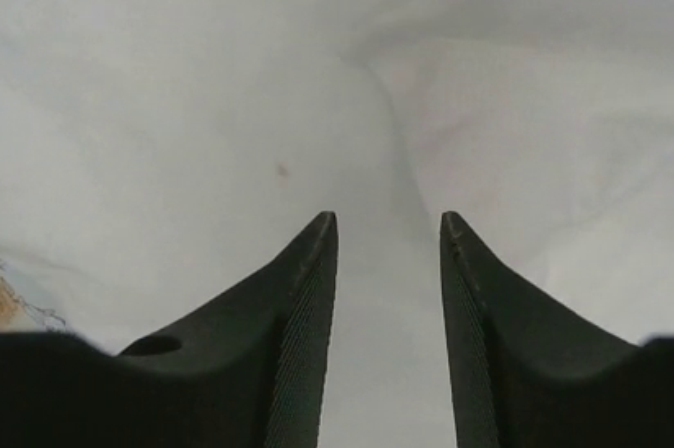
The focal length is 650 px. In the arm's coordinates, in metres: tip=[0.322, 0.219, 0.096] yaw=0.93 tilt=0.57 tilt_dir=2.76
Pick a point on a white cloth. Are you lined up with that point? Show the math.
White cloth: pixel (180, 25)
Where the gripper would land: (427, 128)
Gap right in the image ≈ -0.085 m
Gap up in the image ≈ 0.034 m
Image right, in the arm's axes = (cos(yaw), sin(yaw)) = (cos(0.93), sin(0.93)) = (0.598, 0.802)
Image up, in the arm's axes = (-sin(yaw), cos(yaw)) = (-0.802, 0.598)
Move = gap right × image right + gap up × image up = -0.085 × (0.598, 0.802) + 0.034 × (-0.802, 0.598) = (-0.078, -0.048) m
Target = tip + move = (0.322, 0.219) + (-0.078, -0.048) = (0.244, 0.171) m
Length of the move = √((-0.078)² + (-0.048)²) = 0.092 m
Lined up (within 0.02 m)? 0.092 ≥ 0.02, so no
